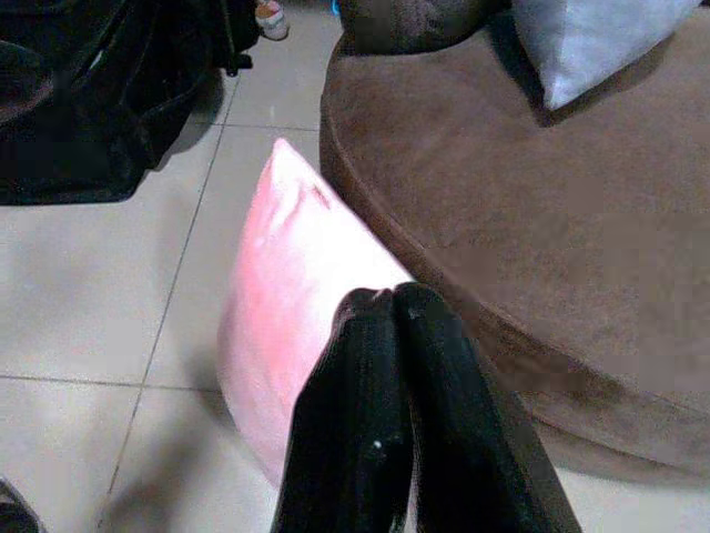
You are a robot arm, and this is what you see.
1. By how much does the camera's distance to the spot at <469, 89> exceed its distance to the spot at <620, 161> in inches?
2.3 inches.
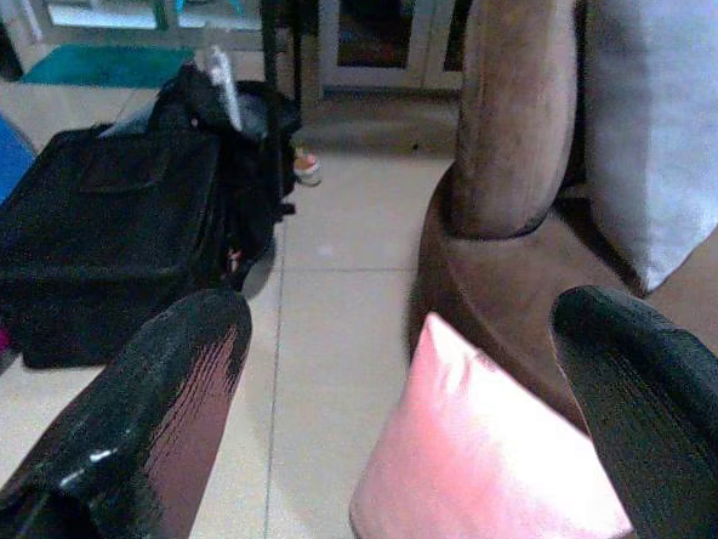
2. By how much does the camera's distance to the spot at <417, 295> exceed its distance to the spot at <214, 444> in inches?
38.7 inches.
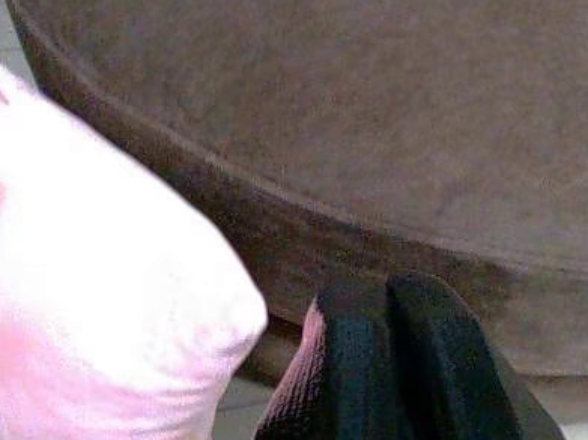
3. By how much does the camera's distance to the spot at <555, 18> exceed its distance to the spot at <173, 376> in inches?
1.5 inches.
